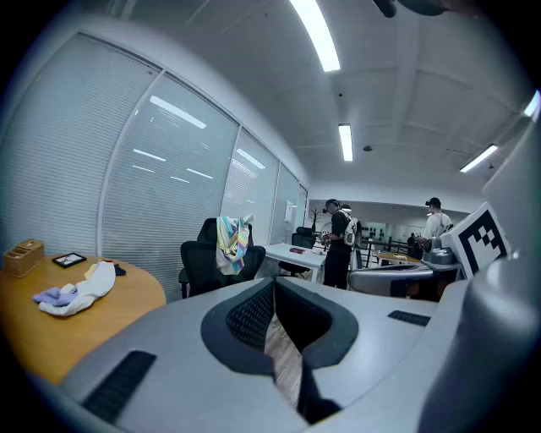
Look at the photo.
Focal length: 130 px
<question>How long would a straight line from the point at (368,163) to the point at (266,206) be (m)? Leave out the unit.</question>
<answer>3.22</answer>
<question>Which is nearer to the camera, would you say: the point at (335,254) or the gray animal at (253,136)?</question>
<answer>Can't see any gray animal.</answer>
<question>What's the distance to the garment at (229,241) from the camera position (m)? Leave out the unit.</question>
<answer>0.61</answer>
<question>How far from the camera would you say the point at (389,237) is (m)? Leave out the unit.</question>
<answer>2.83</answer>
